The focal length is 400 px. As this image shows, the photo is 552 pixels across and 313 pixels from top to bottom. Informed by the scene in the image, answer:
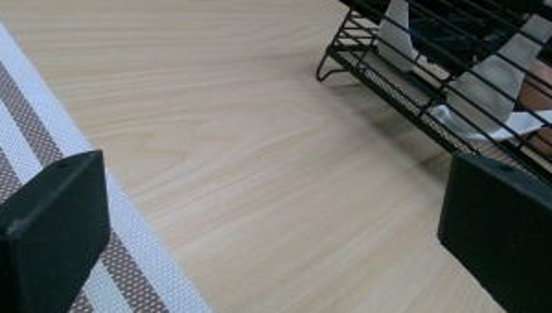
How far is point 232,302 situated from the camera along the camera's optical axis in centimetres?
16.3

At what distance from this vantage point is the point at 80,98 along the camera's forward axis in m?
0.215

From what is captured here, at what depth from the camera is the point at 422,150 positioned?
0.339m

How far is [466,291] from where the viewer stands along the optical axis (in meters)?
0.228

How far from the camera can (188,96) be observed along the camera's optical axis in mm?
260

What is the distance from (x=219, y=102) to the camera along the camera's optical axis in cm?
27.0

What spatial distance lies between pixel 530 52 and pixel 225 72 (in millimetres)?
198

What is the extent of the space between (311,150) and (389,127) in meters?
0.105

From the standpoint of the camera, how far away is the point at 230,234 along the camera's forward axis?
18.9cm

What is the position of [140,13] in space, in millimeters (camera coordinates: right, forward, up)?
(-115, 326, 121)

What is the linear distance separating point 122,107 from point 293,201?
0.367ft

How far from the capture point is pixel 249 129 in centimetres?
26.1

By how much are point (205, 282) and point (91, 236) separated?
88 millimetres

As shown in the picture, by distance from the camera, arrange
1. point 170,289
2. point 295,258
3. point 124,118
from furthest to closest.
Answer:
point 124,118, point 295,258, point 170,289

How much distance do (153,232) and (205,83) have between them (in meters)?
0.139

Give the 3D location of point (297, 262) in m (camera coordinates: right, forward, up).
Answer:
(0.009, 0.193, -0.050)

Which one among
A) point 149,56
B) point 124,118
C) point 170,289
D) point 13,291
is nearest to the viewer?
point 13,291

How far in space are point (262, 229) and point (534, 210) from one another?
0.137 metres

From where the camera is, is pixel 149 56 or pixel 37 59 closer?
pixel 37 59

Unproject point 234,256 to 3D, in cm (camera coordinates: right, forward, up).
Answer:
(-1.9, 18.0, -4.5)

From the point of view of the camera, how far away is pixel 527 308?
3.06 inches

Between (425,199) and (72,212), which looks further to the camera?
(425,199)

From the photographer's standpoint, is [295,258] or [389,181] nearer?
[295,258]
